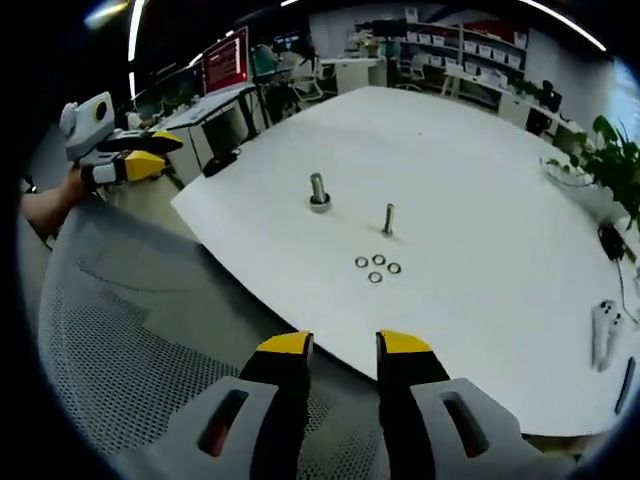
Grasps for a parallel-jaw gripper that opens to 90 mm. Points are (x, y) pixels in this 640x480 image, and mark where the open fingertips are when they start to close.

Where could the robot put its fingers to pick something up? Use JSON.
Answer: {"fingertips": [[301, 196], [335, 186]]}

